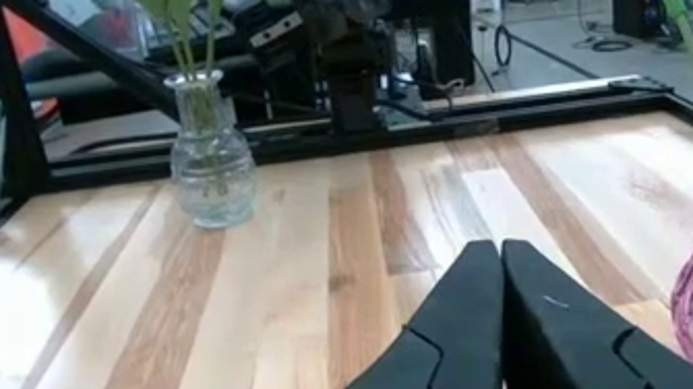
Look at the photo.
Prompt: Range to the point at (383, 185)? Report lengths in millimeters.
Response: 671

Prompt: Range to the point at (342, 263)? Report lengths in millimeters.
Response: 526

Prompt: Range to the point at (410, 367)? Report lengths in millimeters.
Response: 65

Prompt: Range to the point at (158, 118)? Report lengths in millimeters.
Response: 995

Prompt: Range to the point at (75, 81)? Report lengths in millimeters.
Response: 1039

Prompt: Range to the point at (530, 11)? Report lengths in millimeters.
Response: 6094

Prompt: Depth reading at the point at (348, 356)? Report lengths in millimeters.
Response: 415

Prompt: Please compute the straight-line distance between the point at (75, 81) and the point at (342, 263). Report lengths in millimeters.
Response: 685

